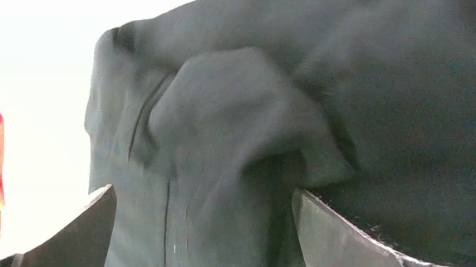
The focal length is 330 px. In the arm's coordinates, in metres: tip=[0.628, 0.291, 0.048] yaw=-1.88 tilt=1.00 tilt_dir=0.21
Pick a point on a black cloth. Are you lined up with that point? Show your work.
Black cloth: at (323, 80)
Where the gripper would land if it went straight down: (204, 195)
Gap right in the image ≈ 0.051 m
Gap up in the image ≈ 0.049 m
Image right, in the arm's axes = (cos(yaw), sin(yaw)) = (cos(-1.88), sin(-1.88)) = (-0.304, -0.953)
Image up, in the arm's axes = (-sin(yaw), cos(yaw)) = (0.953, -0.304)
Move = gap right × image right + gap up × image up = 0.051 × (-0.304, -0.953) + 0.049 × (0.953, -0.304) = (0.031, -0.063) m
Target = tip + move = (0.628, 0.291) + (0.031, -0.063) = (0.659, 0.228) m
Distance to move = √(0.031² + (-0.063)²) = 0.070 m
Lined up (within 0.02 m)? 0.070 ≥ 0.02, so no
